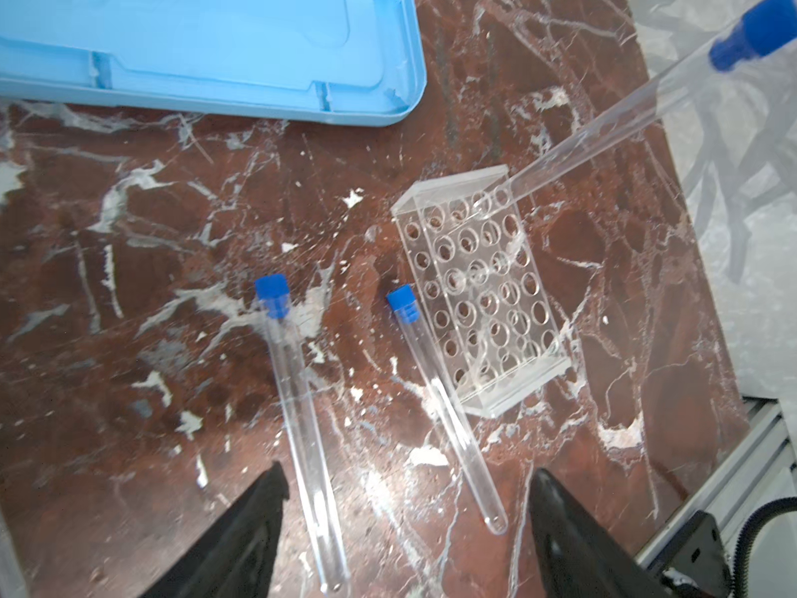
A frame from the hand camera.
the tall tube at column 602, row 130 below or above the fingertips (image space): above
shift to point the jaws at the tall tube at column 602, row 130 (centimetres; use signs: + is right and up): (9.6, 8.3)
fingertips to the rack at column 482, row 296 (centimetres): 16.5
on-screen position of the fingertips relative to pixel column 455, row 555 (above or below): above
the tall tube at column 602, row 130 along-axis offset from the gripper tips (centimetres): 11.3
